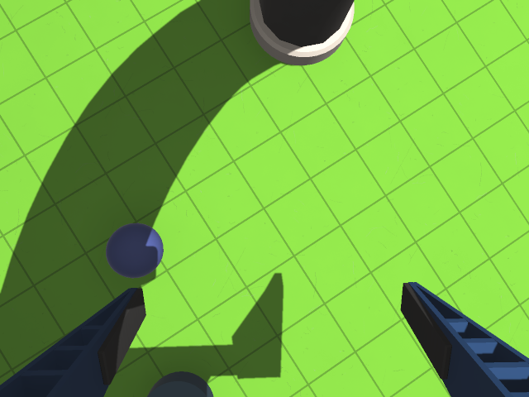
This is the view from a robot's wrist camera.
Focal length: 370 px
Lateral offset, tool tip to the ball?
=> It's 99 mm to the left.
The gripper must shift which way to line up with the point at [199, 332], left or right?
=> That's left.
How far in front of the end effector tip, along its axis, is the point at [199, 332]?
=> Still 128 mm.
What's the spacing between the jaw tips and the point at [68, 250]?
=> 228 mm from the fingertips.
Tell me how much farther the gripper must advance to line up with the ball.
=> 112 mm or so.
